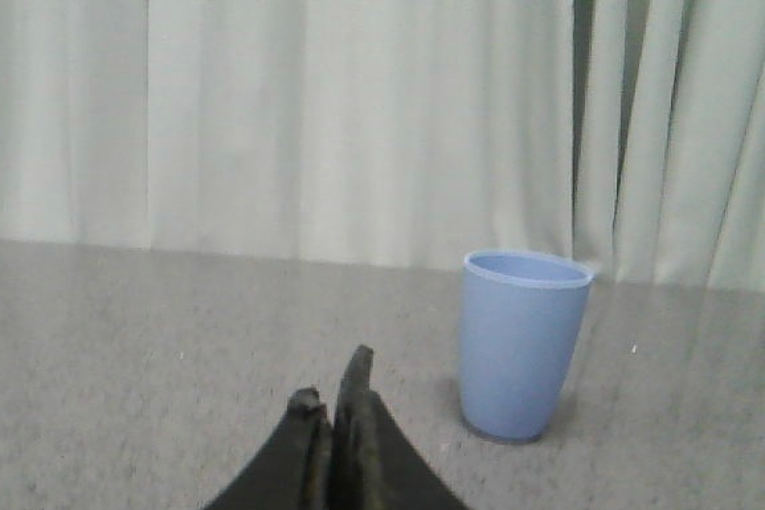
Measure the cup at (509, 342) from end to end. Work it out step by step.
Physical size ≈ 12.5 cm
Edge pixels: (486, 433), (533, 252)
Size in pixels = √((533 − 486)² + (433 − 252)²) = 187 px
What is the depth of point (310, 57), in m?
0.736
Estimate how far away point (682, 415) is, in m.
0.468
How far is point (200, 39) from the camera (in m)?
0.719
